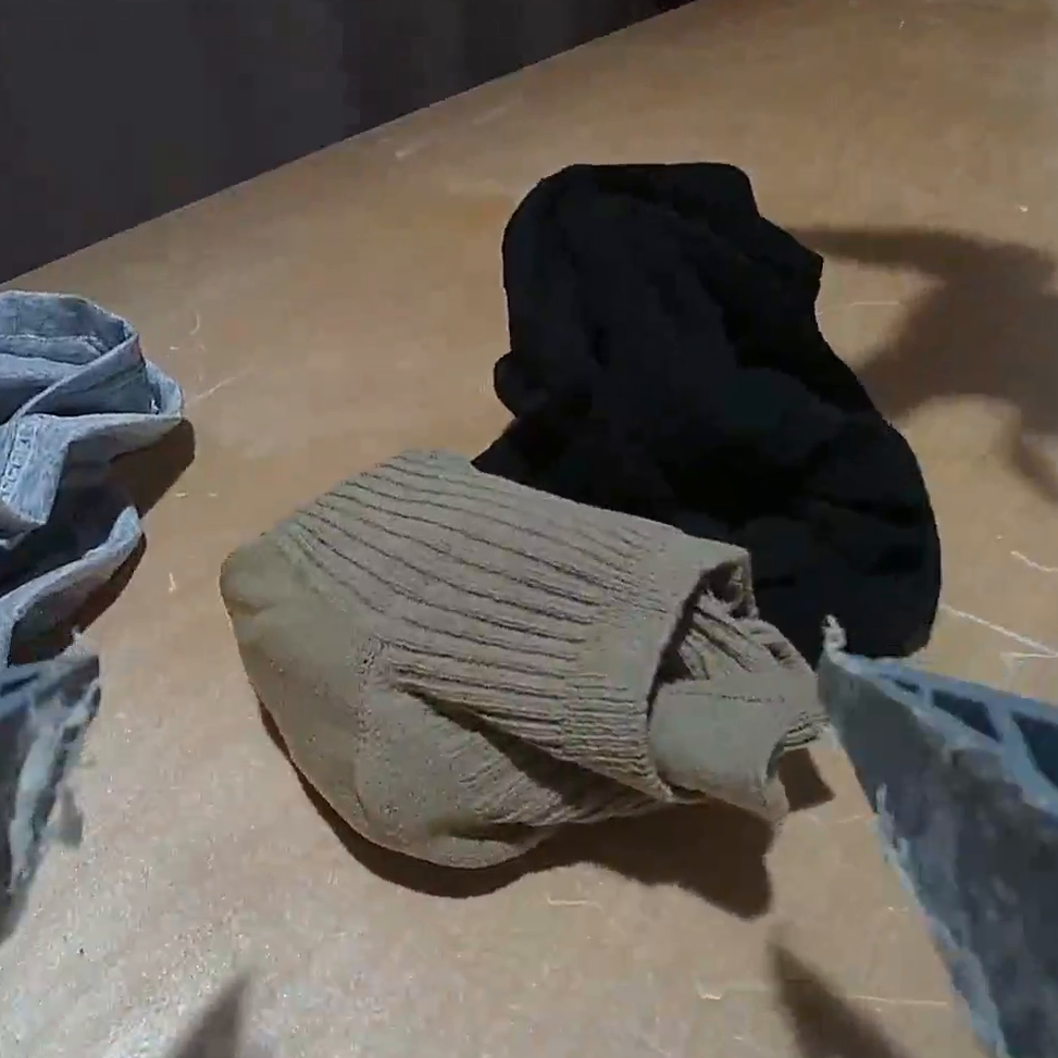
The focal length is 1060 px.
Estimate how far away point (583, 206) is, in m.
0.259
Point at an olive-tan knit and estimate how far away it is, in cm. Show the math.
Location: (494, 666)
Endpoints: (492, 476), (549, 831)
Span in the image = √((549 - 492)² + (831 - 476)²) = 360 px
Physical span ≈ 6.2 cm
Depth = focal length × physical span / span in the image = 1060 × 6.2 / 360 = 18.3 cm
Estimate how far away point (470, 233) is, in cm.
43.3
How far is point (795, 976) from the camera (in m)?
0.159
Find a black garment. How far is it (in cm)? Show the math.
Location: (668, 381)
Endpoints: (503, 257), (930, 503)
Span in the image = √((930 - 503)² + (503 - 257)²) = 493 px
Physical span ≈ 11.2 cm
Depth = focal length × physical span / span in the image = 1060 × 11.2 / 493 = 24.1 cm
